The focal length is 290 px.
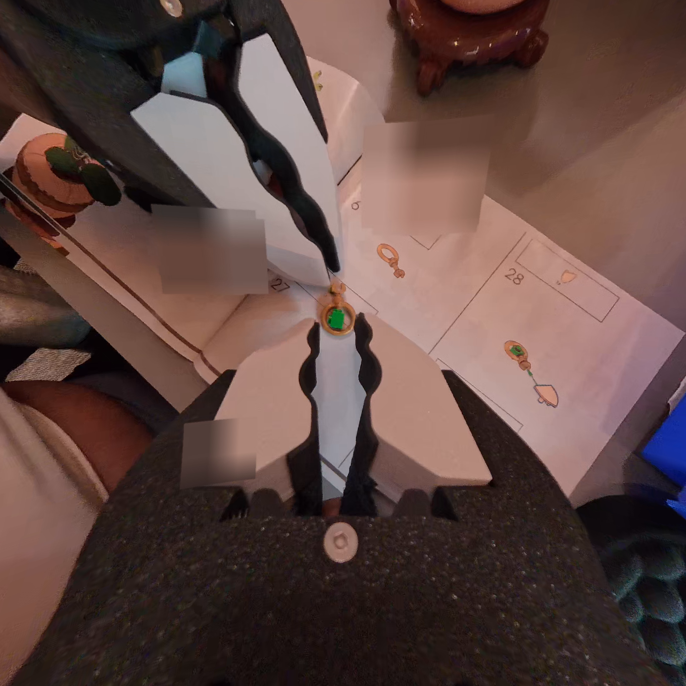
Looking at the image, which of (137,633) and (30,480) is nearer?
(137,633)

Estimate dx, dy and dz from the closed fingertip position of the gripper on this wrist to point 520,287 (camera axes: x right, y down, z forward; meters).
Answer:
(0.098, -0.020, 0.014)

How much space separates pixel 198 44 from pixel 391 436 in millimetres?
149

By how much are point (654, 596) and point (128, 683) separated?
0.622 ft

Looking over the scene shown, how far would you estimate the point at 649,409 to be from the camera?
14.7 cm

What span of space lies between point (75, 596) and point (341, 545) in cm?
4.3

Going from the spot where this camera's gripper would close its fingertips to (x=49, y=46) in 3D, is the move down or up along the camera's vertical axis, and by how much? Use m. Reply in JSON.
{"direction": "up", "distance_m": 0.067}

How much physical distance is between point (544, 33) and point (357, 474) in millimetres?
256

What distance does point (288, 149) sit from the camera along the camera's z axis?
11.8 centimetres

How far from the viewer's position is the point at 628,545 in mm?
124

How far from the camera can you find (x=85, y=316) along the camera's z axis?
0.541ft

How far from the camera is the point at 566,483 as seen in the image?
0.475 feet

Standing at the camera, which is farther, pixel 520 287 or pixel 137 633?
pixel 520 287

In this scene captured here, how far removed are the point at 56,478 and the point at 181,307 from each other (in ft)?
0.319

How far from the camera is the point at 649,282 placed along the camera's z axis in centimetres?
15.4

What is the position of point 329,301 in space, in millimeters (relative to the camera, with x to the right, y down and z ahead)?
(-7, -23, 159)

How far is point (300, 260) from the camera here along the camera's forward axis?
0.131 m

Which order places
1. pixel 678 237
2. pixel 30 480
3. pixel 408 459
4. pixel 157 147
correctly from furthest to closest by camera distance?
pixel 678 237 → pixel 30 480 → pixel 157 147 → pixel 408 459

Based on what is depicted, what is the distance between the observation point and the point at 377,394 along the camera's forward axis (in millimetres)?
84

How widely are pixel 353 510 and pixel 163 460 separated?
0.358 ft

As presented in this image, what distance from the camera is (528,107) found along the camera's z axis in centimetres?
16.8

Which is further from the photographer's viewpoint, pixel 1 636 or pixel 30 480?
pixel 30 480

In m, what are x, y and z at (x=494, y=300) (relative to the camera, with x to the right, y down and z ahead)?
(0.083, -0.023, 0.157)

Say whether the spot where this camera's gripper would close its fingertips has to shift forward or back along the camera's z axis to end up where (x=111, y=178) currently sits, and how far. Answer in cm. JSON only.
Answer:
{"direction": "forward", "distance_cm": 3.1}

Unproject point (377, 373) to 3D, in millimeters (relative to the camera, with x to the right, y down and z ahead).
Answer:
(11, 10, 94)

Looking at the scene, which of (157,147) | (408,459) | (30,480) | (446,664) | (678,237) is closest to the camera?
(446,664)

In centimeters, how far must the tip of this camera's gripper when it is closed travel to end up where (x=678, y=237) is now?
19.0
